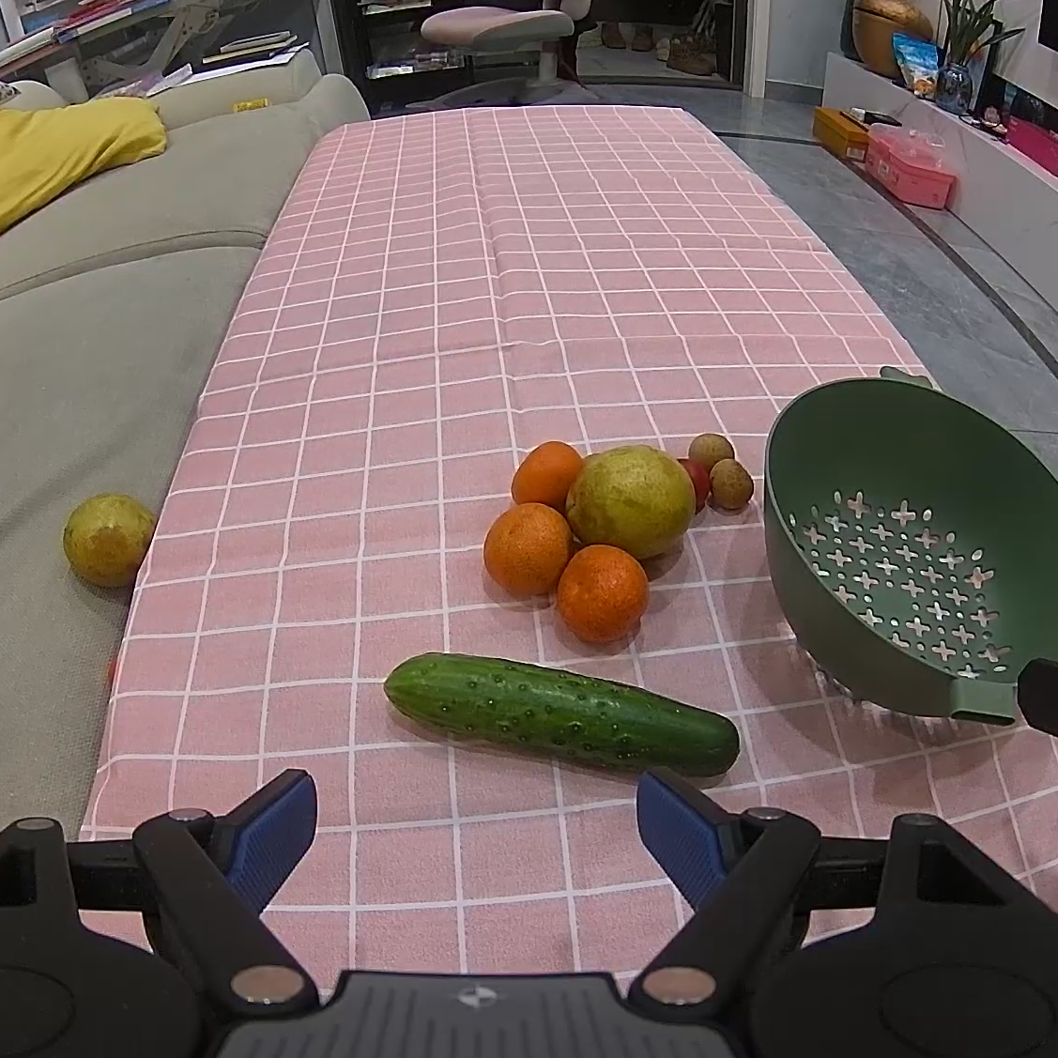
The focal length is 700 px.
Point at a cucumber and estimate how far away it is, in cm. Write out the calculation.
Position in the image: (521, 706)
Edges: (389, 676), (738, 753)
Size in the image = √((738 − 389)² + (753 − 676)²) = 357 px
Real size ≈ 16.0 cm
Depth = focal length × real size / size in the image = 700 × 16.0 / 357 = 31.4 cm
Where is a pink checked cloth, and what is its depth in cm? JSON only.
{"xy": [469, 286], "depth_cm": 56.2}
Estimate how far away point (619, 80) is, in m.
2.33
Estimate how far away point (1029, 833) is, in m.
0.26
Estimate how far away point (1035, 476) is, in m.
0.29
